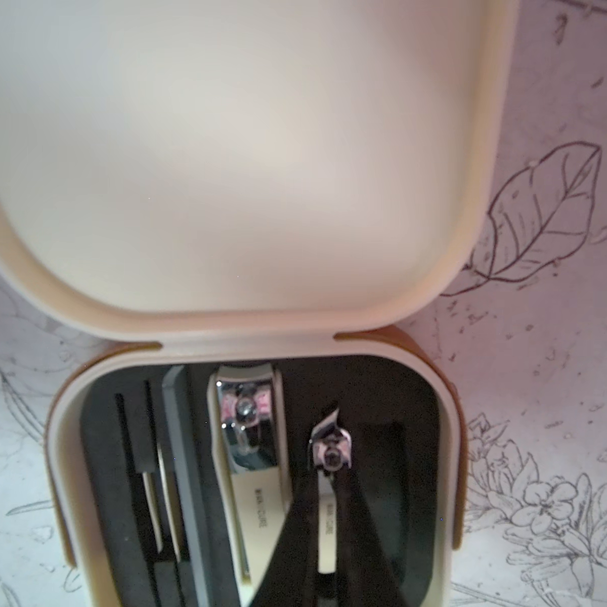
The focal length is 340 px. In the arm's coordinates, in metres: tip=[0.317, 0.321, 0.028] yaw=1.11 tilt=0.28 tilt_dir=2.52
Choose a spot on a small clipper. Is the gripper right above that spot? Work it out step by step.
Small clipper: pixel (330, 446)
Going straight down, the gripper lands at: (326, 452)
Error right in the picture ≈ 0.000 m
Error up in the picture ≈ 0.011 m
Picture right, in the arm's axes = (cos(yaw), sin(yaw)) = (cos(1.11), sin(1.11)) = (0.445, 0.896)
Picture up, in the arm's axes = (-sin(yaw), cos(yaw)) = (-0.896, 0.445)
Move = error right × picture right + error up × picture up = 0.000 × (0.445, 0.896) + 0.011 × (-0.896, 0.445) = (-0.010, 0.005) m
Target = tip + move = (0.317, 0.321) + (-0.010, 0.005) = (0.307, 0.326) m
Length of the move = √((-0.010)² + 0.005²) = 0.011 m
Lined up (within 0.02 m)? 0.011 < 0.02, so yes
